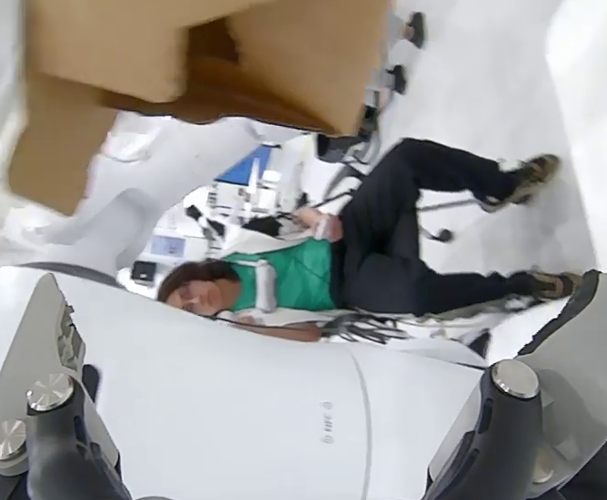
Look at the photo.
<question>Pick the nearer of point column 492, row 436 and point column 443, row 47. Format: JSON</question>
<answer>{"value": "point column 492, row 436"}</answer>
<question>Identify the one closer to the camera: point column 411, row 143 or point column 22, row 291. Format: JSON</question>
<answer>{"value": "point column 22, row 291"}</answer>
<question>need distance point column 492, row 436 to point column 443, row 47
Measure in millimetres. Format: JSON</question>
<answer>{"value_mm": 2443}</answer>
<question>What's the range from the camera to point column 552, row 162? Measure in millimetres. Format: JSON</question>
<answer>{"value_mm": 1317}</answer>
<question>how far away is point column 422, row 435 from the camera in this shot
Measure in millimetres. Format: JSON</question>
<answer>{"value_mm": 422}</answer>
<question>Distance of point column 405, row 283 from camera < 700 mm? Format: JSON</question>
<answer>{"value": false}</answer>
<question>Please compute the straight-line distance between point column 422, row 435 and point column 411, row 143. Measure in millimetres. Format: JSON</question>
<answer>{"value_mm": 964}</answer>
